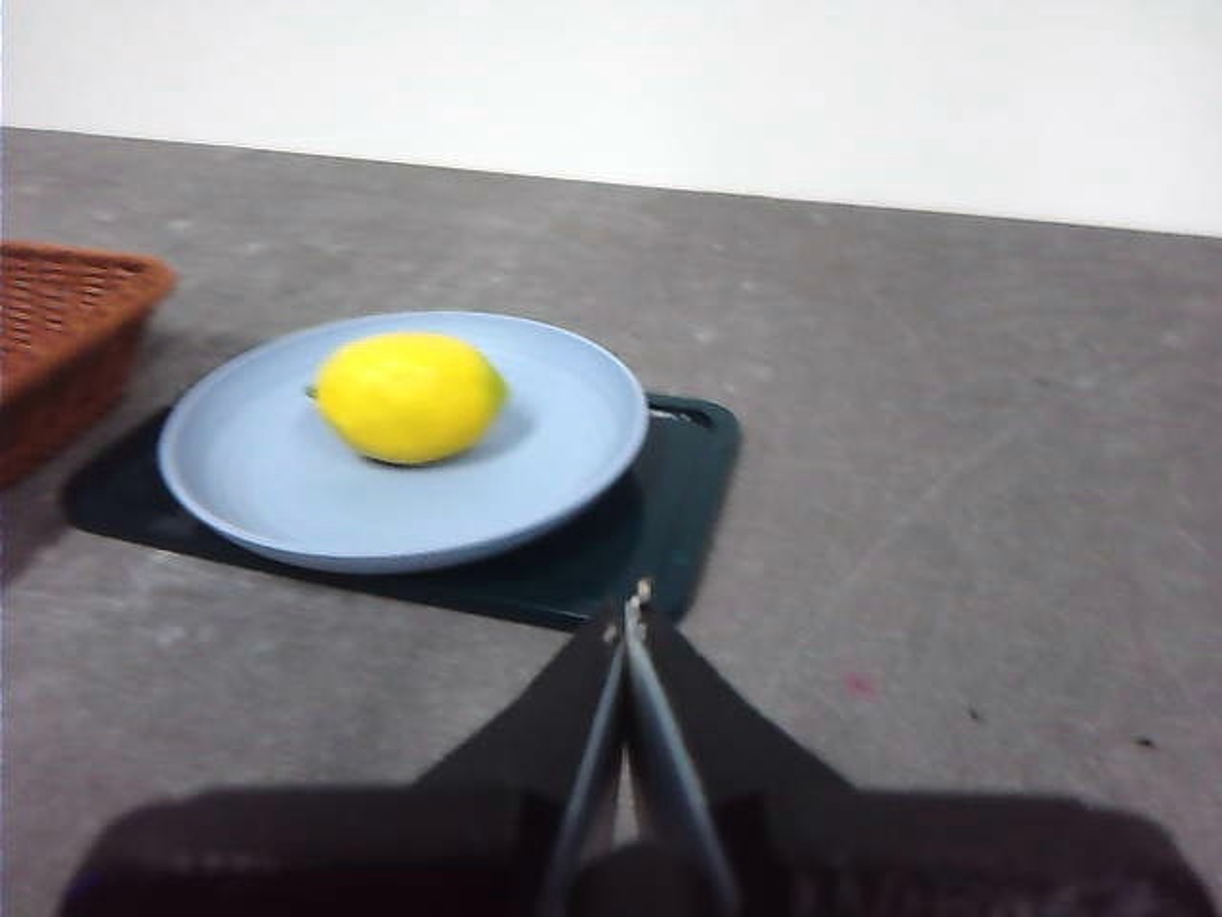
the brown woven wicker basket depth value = 36.5 centimeters.
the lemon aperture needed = 5.4 centimeters.
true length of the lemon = 7.6 centimeters.
